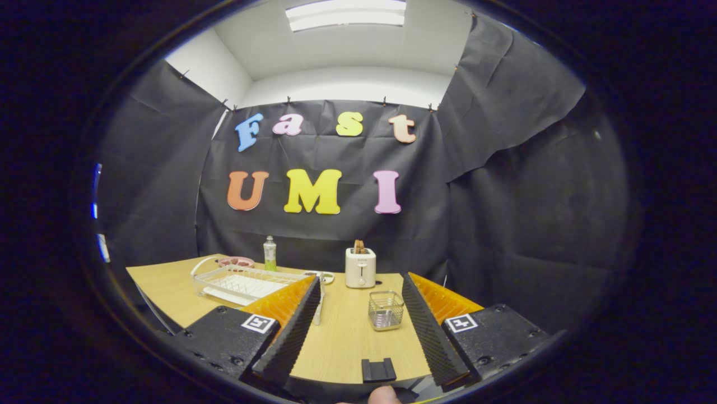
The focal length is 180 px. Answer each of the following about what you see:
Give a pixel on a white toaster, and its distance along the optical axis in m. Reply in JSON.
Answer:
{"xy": [360, 268], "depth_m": 0.681}

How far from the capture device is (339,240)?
104.8 cm

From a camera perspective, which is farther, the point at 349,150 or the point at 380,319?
the point at 349,150

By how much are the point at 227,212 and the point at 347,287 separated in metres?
0.949

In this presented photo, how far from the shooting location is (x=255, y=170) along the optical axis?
3.410 feet

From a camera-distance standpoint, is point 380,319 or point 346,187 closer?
point 380,319

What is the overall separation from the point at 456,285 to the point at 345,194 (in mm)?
935

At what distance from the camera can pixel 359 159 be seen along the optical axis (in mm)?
1171

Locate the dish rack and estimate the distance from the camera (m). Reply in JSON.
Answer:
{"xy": [241, 282], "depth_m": 0.497}

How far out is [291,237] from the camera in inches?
39.85

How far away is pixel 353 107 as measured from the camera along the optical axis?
48.45 inches

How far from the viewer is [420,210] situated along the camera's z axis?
3.729 feet

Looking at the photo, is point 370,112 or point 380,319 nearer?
point 380,319

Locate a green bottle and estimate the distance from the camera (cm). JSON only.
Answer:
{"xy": [270, 253], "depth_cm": 74.2}

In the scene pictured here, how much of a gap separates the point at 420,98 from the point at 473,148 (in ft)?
3.130

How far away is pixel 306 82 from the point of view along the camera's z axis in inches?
50.17

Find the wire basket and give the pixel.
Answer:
[386, 310]

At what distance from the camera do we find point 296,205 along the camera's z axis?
3.457 ft

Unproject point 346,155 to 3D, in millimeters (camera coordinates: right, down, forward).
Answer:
(-115, -400, 1158)

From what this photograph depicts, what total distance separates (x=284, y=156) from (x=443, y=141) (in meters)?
1.145

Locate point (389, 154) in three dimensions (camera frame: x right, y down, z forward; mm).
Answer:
(180, -427, 1203)
